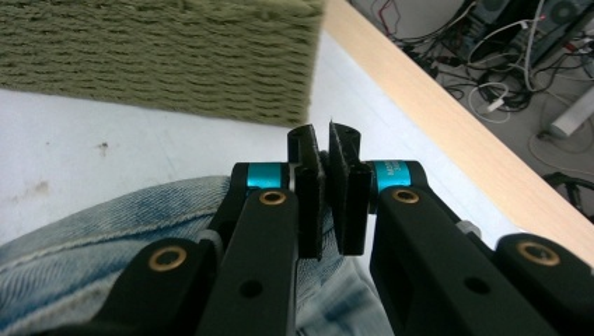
foreground pick, the spot at 142,51 vs the spot at 168,122 - The spot at 142,51.
distant one of the spot at 282,128, the spot at 247,90 - The spot at 282,128.
measured depth of the spot at 125,87 - 246 mm.
the spot at 247,90 / the spot at 142,51 distance - 76 mm.
nearer to lens (the spot at 388,114 / the spot at 373,203) - The spot at 373,203.
Euclidean distance the spot at 373,203 to the spot at 168,122 - 223 mm.
measured distance the spot at 125,87 to the spot at 282,128 - 132 mm.
